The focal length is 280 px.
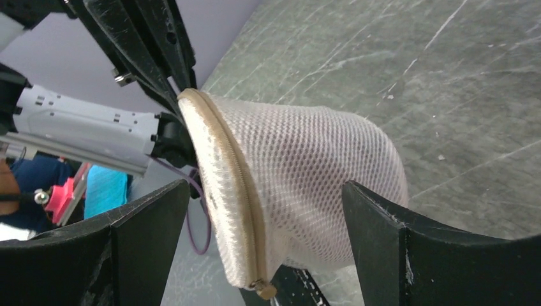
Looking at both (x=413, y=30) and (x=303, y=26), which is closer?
(x=413, y=30)

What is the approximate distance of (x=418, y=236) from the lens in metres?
0.07

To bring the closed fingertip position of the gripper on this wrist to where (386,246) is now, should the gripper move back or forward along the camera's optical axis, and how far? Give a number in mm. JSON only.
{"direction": "back", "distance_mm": 60}

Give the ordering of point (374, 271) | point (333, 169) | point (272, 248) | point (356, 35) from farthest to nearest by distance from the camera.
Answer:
1. point (356, 35)
2. point (333, 169)
3. point (272, 248)
4. point (374, 271)

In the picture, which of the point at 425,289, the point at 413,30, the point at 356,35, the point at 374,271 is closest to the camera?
the point at 425,289

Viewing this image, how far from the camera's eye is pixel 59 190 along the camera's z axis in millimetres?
1242

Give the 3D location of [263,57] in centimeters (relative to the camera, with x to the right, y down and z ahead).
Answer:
(-2.8, -21.7, 63.3)

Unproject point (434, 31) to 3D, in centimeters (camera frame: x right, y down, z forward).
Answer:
(21.7, -16.4, 37.5)

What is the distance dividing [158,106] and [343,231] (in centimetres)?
73.2

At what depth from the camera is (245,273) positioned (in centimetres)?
16.1

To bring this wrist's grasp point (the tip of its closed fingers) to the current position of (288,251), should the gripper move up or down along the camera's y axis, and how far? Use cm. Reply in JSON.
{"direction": "down", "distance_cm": 4.6}

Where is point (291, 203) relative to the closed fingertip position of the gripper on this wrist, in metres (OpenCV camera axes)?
(0.016, 0.013, 0.024)

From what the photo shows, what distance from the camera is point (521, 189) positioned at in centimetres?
26.1

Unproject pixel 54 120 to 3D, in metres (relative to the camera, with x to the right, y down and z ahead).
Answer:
(-0.340, -0.049, 0.421)

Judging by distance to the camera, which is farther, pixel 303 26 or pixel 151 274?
pixel 303 26

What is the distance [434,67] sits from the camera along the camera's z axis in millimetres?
358

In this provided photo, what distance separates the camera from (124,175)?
894 millimetres

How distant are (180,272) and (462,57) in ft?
1.97

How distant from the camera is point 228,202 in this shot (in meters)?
0.16

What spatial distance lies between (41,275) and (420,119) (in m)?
0.38

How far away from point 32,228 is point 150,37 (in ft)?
5.57

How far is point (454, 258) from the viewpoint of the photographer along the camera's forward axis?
55 millimetres

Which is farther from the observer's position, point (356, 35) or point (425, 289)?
point (356, 35)

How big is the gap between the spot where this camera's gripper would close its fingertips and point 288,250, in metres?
0.06

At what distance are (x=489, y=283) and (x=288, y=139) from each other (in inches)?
5.47

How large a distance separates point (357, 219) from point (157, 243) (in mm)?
84

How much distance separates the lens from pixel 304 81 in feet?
1.68
